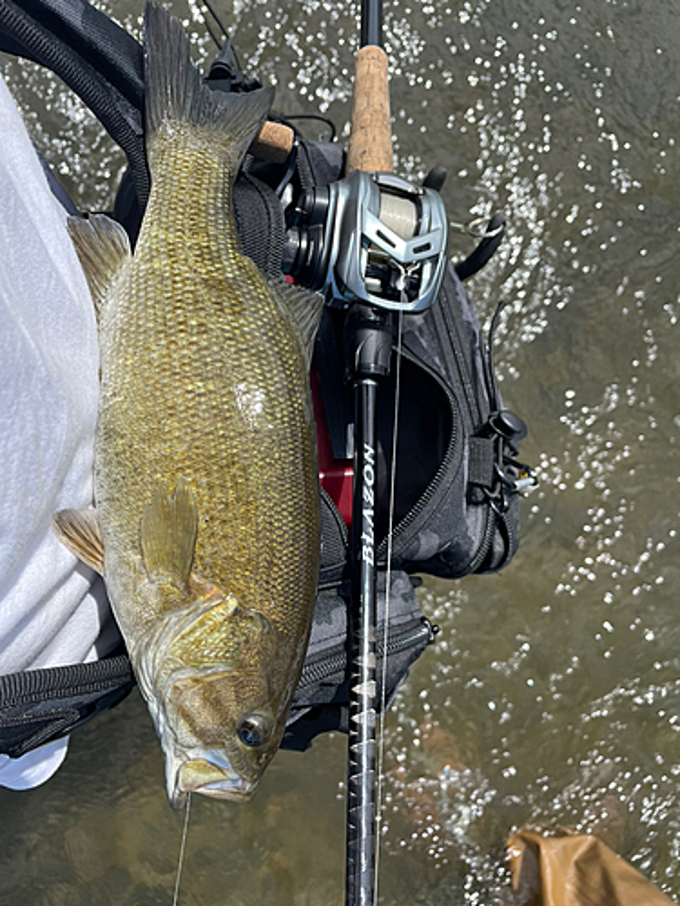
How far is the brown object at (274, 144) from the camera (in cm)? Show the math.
Edge pixels: (281, 123), (265, 160)
Real span: about 2.3 cm
Span in pixels = sqrt((281 - 265)^2 + (160 - 123)^2) = 40 px
Focal length: about 790 px
Distance from the camera = focal length * real span / span in pixels = 790 * 2.3 / 40 = 45.4 cm
